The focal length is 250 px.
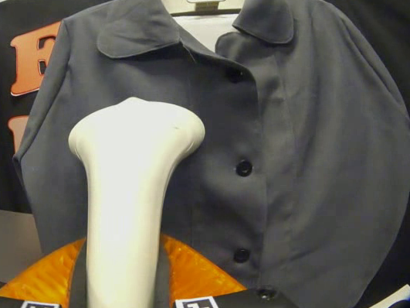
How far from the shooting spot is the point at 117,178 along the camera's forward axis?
0.392ft

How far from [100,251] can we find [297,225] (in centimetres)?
19.8

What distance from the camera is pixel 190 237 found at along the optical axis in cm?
22.7

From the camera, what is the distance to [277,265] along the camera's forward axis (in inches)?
9.09

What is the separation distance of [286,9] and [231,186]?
246 mm

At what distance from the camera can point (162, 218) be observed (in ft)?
0.753

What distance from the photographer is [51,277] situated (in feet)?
0.269

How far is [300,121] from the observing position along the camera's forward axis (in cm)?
24.4

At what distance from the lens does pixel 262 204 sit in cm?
22.7

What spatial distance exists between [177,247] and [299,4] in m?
0.342

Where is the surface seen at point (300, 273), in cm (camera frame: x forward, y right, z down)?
(23.4, 11.7, 14.5)

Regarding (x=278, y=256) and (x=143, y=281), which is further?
(x=278, y=256)

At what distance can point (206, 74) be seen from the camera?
0.763 ft

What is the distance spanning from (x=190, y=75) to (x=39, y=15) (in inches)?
42.80

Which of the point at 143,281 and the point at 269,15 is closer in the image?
the point at 143,281

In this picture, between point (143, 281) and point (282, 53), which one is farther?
point (282, 53)

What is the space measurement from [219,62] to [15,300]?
244mm

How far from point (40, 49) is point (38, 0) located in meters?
0.344

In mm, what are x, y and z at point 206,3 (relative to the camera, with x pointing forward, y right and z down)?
(262, 18, -207)

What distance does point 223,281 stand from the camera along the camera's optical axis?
98 mm

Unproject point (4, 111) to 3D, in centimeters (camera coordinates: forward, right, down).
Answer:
(80.1, -82.9, -19.7)
